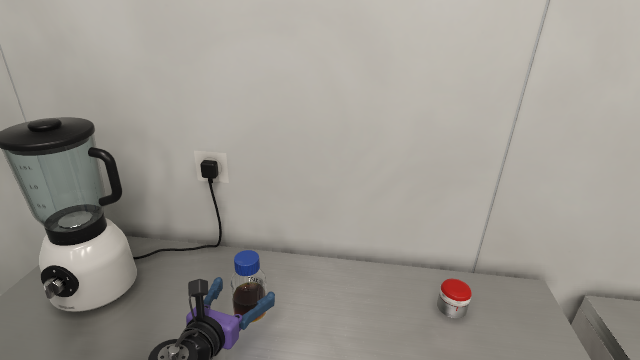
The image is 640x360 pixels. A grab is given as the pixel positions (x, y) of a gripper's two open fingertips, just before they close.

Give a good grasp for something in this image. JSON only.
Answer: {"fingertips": [[434, 292], [474, 305]]}

